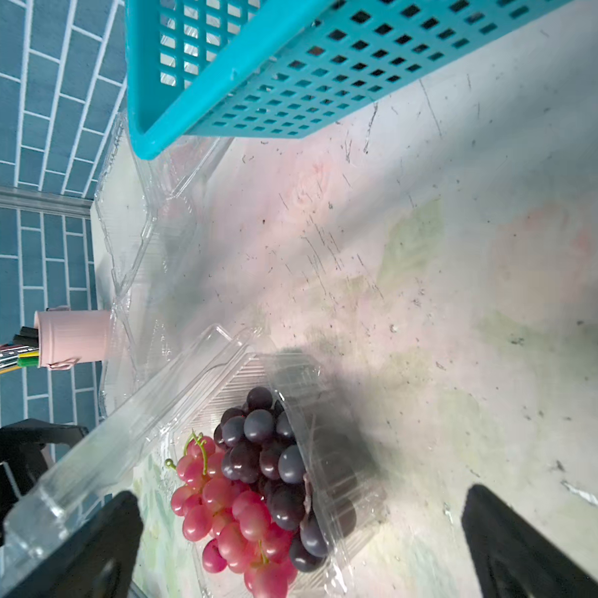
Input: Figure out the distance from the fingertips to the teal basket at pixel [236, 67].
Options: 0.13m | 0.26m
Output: 0.13m
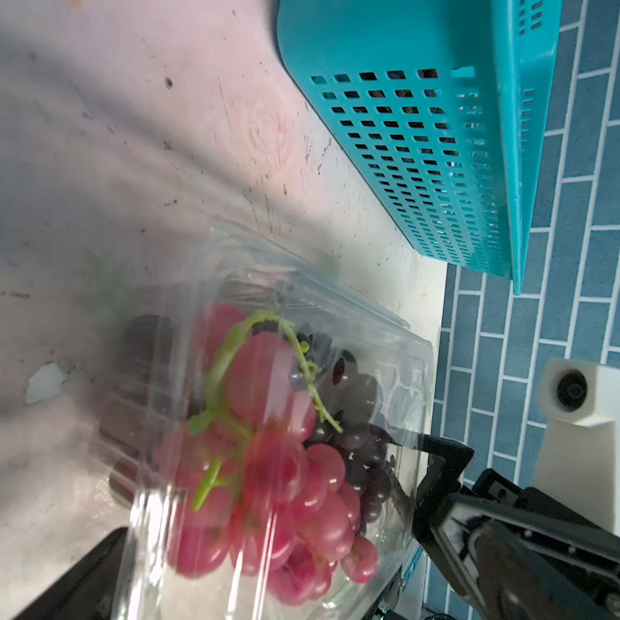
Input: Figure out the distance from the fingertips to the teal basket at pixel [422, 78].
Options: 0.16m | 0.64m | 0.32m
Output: 0.16m
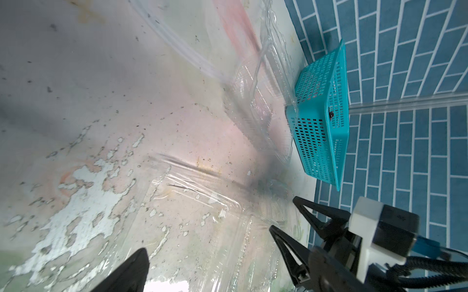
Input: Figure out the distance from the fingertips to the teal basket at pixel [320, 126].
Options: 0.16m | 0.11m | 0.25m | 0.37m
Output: 0.37m
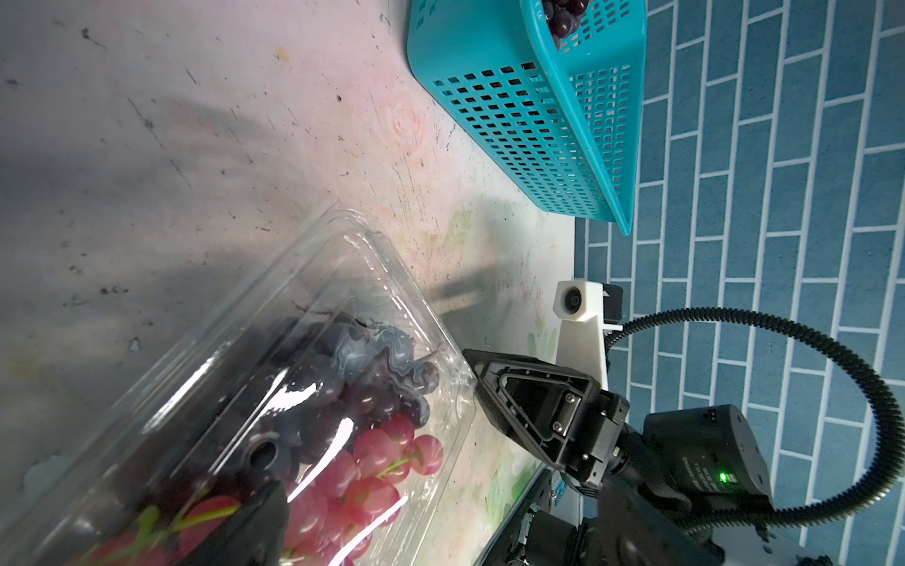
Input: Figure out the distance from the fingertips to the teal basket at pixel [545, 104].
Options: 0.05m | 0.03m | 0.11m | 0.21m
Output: 0.21m
